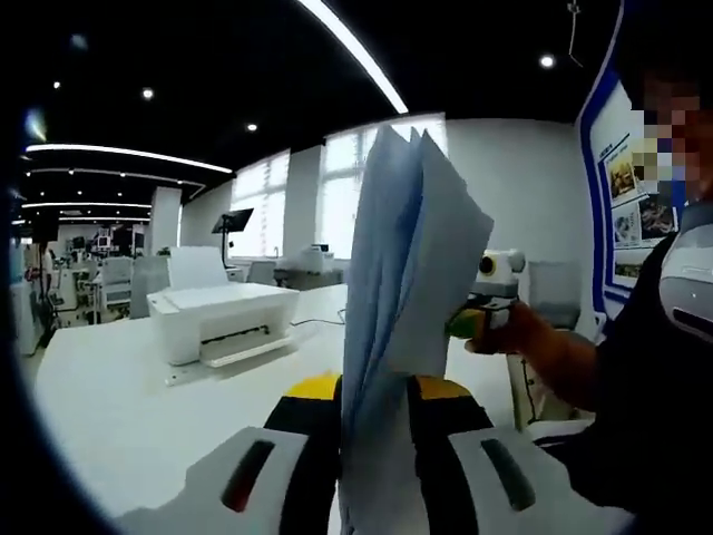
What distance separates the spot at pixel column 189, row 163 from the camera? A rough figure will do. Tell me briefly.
About 9 feet.

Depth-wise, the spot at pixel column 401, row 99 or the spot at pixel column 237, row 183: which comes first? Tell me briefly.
It's the spot at pixel column 401, row 99.

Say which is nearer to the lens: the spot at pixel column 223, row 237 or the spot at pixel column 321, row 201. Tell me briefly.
The nearer one is the spot at pixel column 223, row 237.

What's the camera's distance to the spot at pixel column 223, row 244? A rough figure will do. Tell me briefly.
The spot at pixel column 223, row 244 sits about 8 feet away.

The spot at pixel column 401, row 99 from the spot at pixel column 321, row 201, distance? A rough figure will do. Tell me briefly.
Close to 6 feet.

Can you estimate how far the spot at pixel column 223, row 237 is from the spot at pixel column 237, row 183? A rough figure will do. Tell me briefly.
The distance is about 7 feet.

